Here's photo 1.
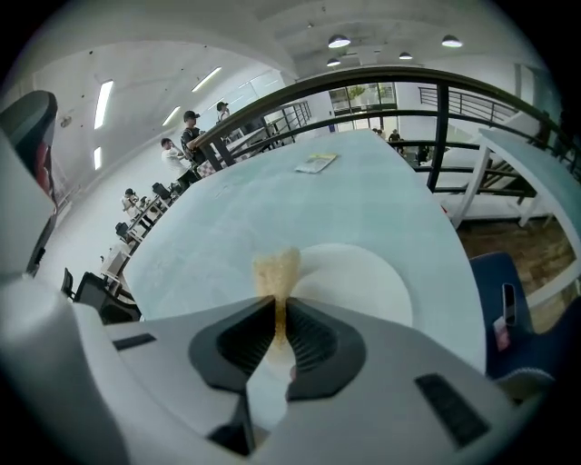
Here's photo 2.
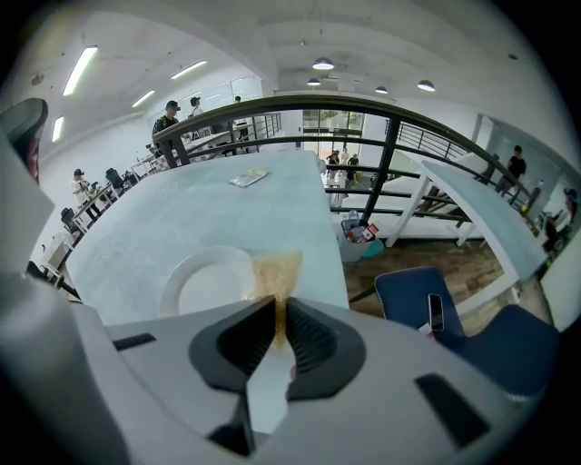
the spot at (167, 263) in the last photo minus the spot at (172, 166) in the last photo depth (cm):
-67.3
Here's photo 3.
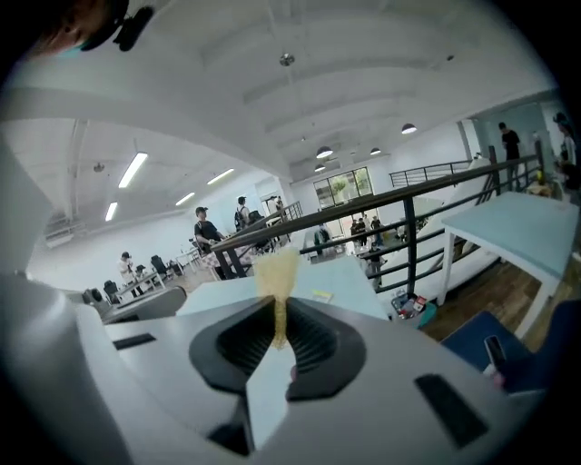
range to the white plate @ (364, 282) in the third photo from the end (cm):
12.5
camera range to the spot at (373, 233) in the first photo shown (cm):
15.9
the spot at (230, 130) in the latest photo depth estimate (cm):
169.6
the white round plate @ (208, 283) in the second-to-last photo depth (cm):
17.0
